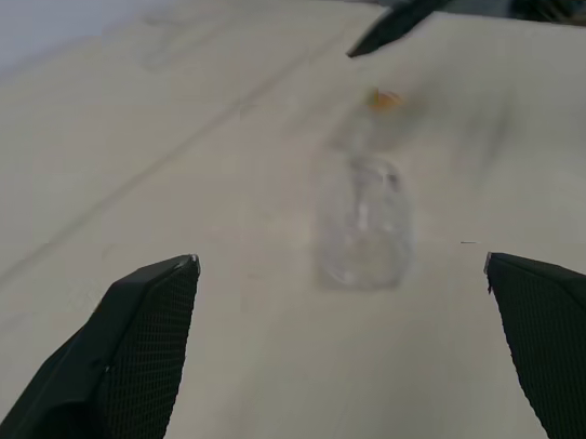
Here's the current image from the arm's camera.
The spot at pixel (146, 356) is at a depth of 71mm.
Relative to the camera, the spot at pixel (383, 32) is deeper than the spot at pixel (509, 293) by 208mm.
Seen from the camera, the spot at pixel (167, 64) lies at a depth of 543mm.
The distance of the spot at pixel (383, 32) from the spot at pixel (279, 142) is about 137mm.
